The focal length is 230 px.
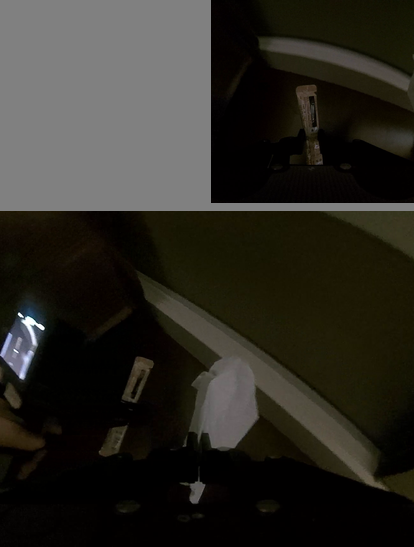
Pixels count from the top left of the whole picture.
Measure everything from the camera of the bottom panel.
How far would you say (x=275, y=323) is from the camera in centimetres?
28.2

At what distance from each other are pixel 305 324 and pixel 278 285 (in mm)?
49

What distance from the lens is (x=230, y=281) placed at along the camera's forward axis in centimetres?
28.9

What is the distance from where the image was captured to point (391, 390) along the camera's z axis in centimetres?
19.0

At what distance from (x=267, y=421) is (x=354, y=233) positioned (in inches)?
13.09

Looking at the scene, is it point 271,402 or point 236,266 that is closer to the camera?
point 236,266

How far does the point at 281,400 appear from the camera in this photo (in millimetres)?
331

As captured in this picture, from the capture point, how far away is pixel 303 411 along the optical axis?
1.042 feet

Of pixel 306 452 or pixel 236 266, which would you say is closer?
pixel 236 266

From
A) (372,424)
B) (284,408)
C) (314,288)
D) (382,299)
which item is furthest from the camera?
(284,408)

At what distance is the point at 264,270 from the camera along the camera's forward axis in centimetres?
22.7

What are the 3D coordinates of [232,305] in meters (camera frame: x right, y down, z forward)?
(0.036, -0.103, 0.327)

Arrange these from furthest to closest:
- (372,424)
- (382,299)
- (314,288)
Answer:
(372,424) > (314,288) > (382,299)

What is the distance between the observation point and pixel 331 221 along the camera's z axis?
131 millimetres

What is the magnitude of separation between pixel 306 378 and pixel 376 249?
0.21 m

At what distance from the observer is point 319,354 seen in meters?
0.26

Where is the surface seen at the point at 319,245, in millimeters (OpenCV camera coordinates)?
(89, -105, 156)

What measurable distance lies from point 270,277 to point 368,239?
120mm

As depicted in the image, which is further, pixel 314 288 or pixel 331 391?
pixel 331 391

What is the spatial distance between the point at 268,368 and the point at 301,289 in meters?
0.16

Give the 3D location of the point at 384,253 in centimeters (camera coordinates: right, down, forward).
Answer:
(12.1, -8.5, 11.5)

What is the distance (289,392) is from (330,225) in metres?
0.24

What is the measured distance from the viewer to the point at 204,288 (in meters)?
0.35
